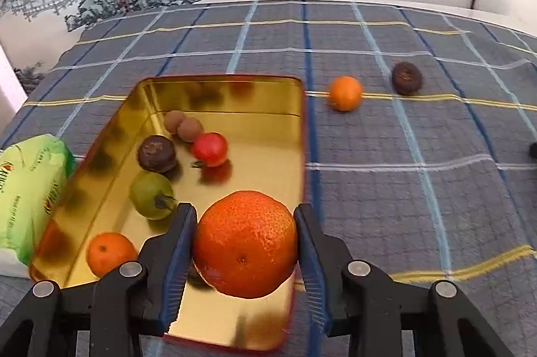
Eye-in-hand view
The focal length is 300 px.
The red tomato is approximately 0.033 m in width.
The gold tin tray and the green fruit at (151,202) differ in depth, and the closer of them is the green fruit.
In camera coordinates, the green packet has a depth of 0.196 m.
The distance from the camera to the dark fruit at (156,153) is 0.261 m.
